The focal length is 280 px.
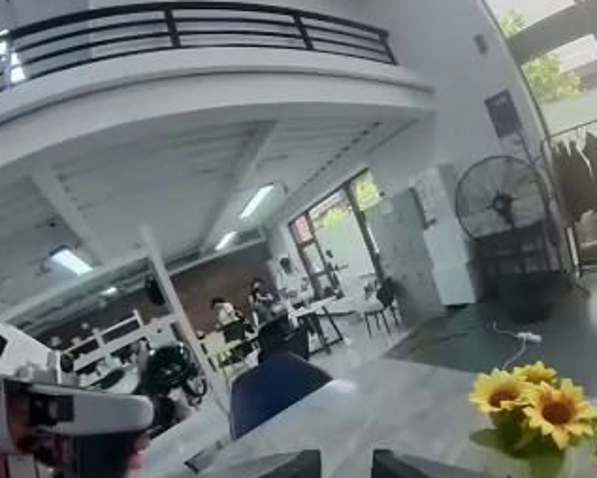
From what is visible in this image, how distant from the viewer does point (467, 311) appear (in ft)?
8.91

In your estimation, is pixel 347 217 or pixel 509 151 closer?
pixel 509 151

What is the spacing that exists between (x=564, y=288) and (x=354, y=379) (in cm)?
277.7

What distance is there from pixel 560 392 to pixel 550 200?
303.8cm

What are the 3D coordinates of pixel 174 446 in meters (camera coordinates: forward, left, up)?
(1.452, 0.860, -1.264)

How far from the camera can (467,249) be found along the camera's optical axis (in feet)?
9.26

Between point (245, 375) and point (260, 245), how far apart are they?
4.50 meters

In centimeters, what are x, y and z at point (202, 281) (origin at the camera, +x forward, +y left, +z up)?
(530.5, 183.4, -75.2)

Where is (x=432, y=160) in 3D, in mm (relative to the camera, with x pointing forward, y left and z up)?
(3345, -1637, 1049)

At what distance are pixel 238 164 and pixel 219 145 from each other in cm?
49.2

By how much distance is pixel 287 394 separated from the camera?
3.192 ft

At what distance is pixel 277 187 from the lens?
13.656 feet

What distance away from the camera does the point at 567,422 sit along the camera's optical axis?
6.87 inches

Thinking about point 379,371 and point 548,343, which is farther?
point 548,343

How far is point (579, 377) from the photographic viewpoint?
96.3 cm

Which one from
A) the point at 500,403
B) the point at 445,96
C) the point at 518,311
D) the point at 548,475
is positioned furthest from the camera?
the point at 445,96

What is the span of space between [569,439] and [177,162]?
3.22 meters

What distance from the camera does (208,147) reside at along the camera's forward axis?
2874mm

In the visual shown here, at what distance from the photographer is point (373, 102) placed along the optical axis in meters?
2.64

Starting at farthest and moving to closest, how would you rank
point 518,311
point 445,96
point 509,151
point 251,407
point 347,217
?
point 347,217
point 445,96
point 509,151
point 518,311
point 251,407

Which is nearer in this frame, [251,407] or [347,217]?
[251,407]

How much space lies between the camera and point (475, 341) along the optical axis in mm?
1978

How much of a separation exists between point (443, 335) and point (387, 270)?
59.12 inches
